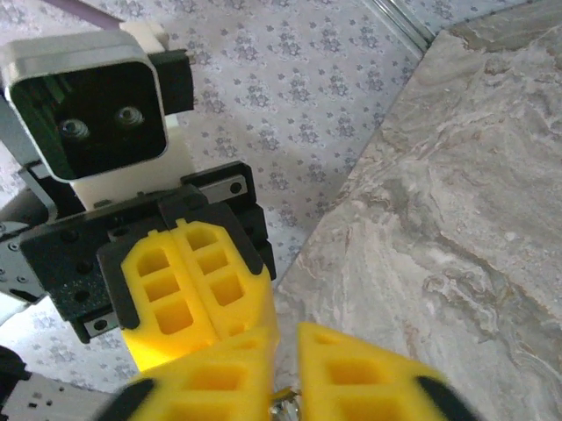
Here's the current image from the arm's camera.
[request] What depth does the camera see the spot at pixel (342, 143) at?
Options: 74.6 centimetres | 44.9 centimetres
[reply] 74.6 centimetres
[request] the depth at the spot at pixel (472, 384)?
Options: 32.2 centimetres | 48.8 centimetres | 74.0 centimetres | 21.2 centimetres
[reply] 32.2 centimetres
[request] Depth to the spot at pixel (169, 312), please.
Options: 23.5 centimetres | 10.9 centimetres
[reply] 10.9 centimetres
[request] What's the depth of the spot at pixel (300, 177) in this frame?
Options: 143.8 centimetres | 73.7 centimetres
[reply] 73.7 centimetres
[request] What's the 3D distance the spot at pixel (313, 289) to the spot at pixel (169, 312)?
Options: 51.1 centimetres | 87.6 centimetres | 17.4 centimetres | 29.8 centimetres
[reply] 51.1 centimetres
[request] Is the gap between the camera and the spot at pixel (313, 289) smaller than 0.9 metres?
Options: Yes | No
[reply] Yes
